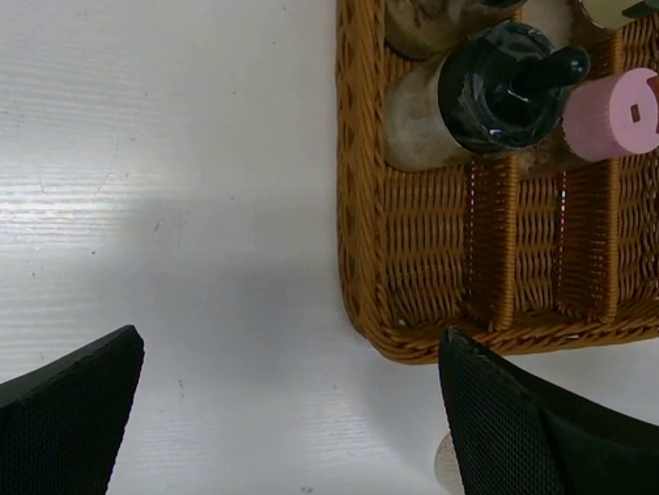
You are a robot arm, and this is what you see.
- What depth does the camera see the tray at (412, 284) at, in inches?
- Its depth is about 14.6 in.
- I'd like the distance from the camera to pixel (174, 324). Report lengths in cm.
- 32.2 cm from the camera.
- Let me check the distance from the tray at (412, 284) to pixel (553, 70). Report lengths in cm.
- It's about 17.8 cm.
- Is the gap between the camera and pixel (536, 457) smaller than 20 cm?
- Yes.
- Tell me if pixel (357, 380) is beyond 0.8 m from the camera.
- No.
